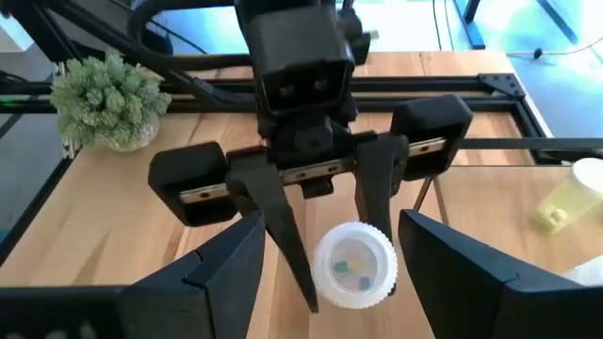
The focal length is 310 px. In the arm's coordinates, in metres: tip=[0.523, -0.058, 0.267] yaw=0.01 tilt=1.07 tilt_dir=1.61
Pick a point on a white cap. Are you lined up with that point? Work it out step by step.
White cap: at (354, 266)
Where the gripper would land if it went straight down: (337, 234)
Gap right in the image ~ 0.006 m
Gap up in the image ~ -0.011 m
Image right, in the arm's axes = (cos(yaw), sin(yaw)) = (cos(0.01), sin(0.01)) = (1.000, 0.010)
Image up, in the arm's axes = (-sin(yaw), cos(yaw)) = (-0.010, 1.000)
Move = gap right * image right + gap up * image up = 0.006 * (1.000, 0.010) + (-0.011) * (-0.010, 1.000) = (0.006, -0.011) m
Goal = tip + move = (0.523, -0.058) + (0.006, -0.011) = (0.529, -0.069) m
Length of the move = sqrt(0.006**2 + (-0.011)**2) = 0.013 m
Lined up (within 0.02 m)? 0.013 < 0.02, so yes
